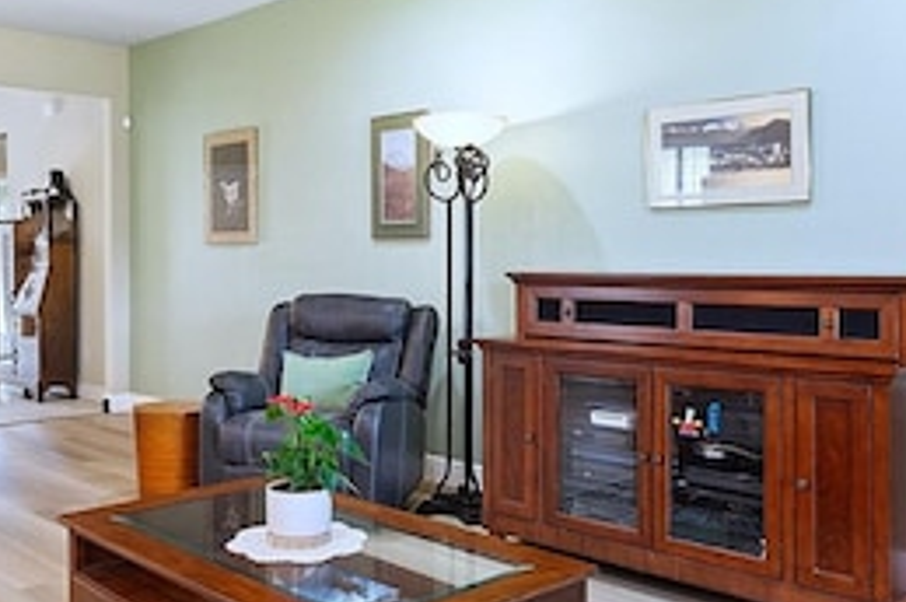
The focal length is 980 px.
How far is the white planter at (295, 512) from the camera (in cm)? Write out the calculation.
Opposite edges: (265, 515), (333, 515)
Real size: about 16.0 cm
Apparent size = 333 - 265 = 68 px
Distance from the camera = focal length * real size / apparent size = 980 * 16.0 / 68 = 230.6 cm
